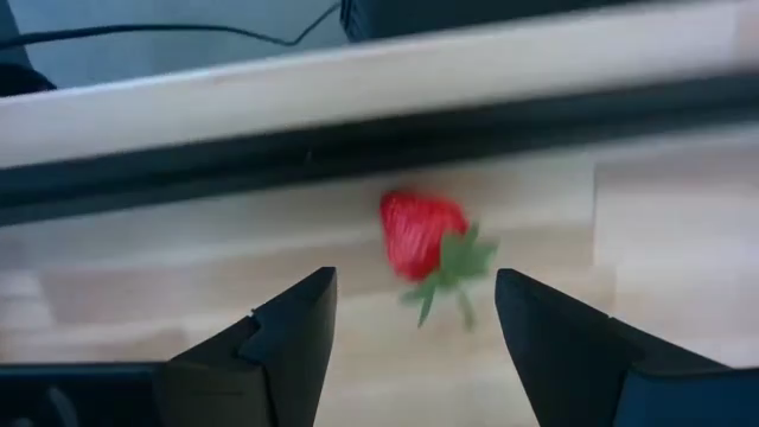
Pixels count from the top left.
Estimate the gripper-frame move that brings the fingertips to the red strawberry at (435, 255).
right by 1.4 centimeters, then down by 2.1 centimeters, then forward by 6.2 centimeters
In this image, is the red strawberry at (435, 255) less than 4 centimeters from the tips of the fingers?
nope
